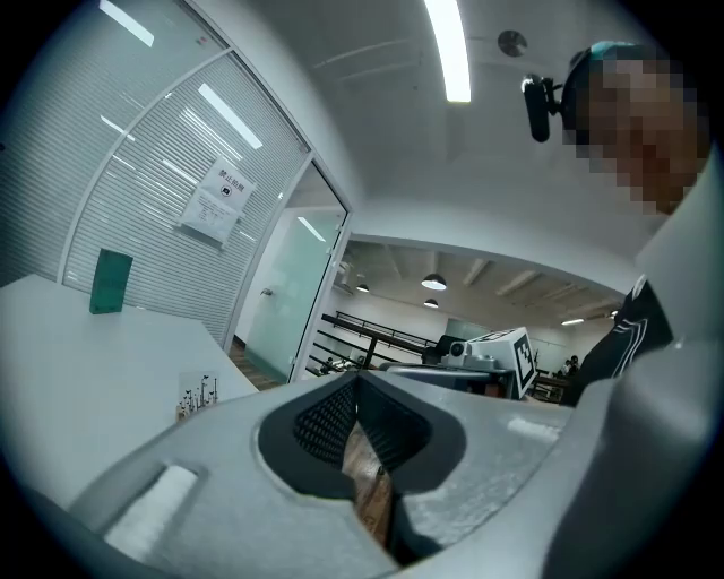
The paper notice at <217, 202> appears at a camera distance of 3 feet.
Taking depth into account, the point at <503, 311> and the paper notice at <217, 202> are 26 feet apart.
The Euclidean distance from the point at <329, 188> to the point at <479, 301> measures 22 feet.
